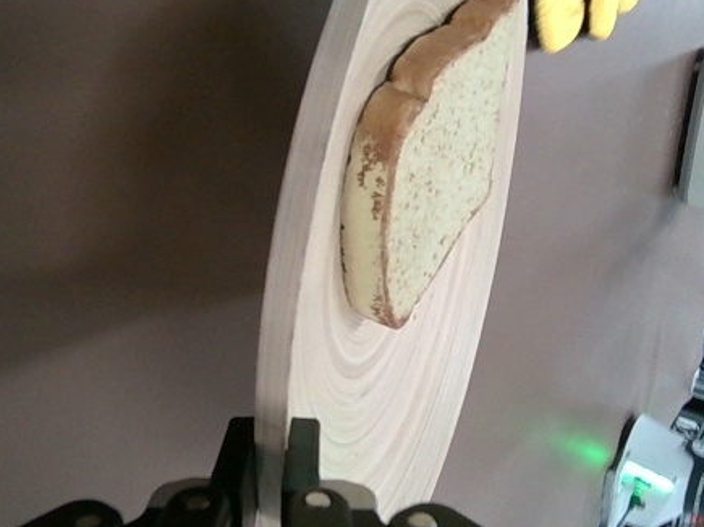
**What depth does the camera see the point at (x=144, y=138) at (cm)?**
approx. 24.6 cm

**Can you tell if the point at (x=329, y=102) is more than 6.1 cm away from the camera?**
yes

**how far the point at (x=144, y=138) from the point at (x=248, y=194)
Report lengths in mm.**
approx. 65 mm

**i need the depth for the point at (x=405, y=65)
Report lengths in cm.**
approx. 18.6 cm

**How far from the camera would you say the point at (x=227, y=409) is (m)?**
approx. 0.321 m

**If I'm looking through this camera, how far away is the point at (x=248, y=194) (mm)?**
approx. 299 mm

